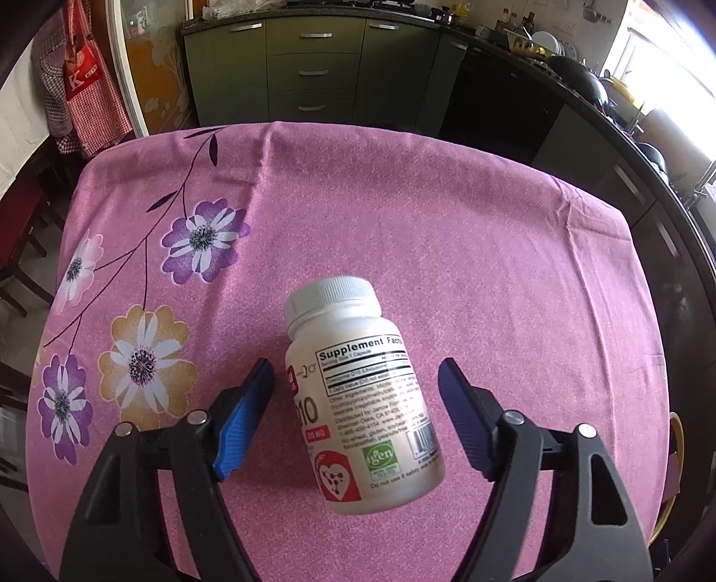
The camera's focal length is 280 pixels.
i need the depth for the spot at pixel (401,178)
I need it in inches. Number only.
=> 7.1
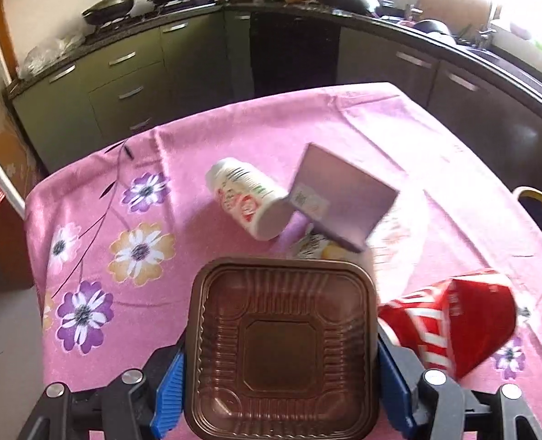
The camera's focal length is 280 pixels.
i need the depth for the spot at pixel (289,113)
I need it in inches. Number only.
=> 14.9
